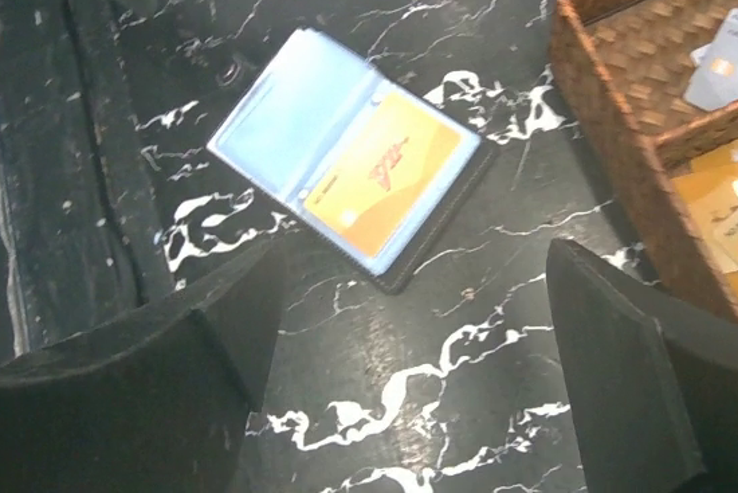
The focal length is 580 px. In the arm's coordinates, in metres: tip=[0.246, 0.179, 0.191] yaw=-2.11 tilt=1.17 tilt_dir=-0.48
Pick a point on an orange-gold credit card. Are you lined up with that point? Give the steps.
Orange-gold credit card: at (369, 190)
Where the gripper would land if it went straight down: (466, 303)
Gap right in the picture ≈ -0.052 m
Gap up in the picture ≈ 0.063 m
Picture right, in the arm's axes = (cos(yaw), sin(yaw)) = (cos(-2.11), sin(-2.11)) = (-0.513, -0.858)
Picture up, in the arm's axes = (-sin(yaw), cos(yaw)) = (0.858, -0.513)
Move = gap right × picture right + gap up × picture up = -0.052 × (-0.513, -0.858) + 0.063 × (0.858, -0.513) = (0.081, 0.012) m
Target = tip + move = (0.246, 0.179) + (0.081, 0.012) = (0.327, 0.191) m
Distance to move = √(0.081² + 0.012²) = 0.082 m
Lined up (within 0.02 m)? 0.082 ≥ 0.02, so no
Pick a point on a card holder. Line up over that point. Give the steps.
Card holder: at (341, 144)
Where the gripper would land if it went straight down: (466, 303)
Gap right in the picture ≈ -0.069 m
Gap up in the picture ≈ 0.093 m
Picture right, in the arm's axes = (cos(yaw), sin(yaw)) = (cos(-2.11), sin(-2.11)) = (-0.513, -0.858)
Picture up, in the arm's axes = (-sin(yaw), cos(yaw)) = (0.858, -0.513)
Move = gap right × picture right + gap up × picture up = -0.069 × (-0.513, -0.858) + 0.093 × (0.858, -0.513) = (0.115, 0.011) m
Target = tip + move = (0.246, 0.179) + (0.115, 0.011) = (0.361, 0.190) m
Distance to move = √(0.115² + 0.011²) = 0.116 m
Lined up already (within 0.02 m)? 0.116 ≥ 0.02, so no
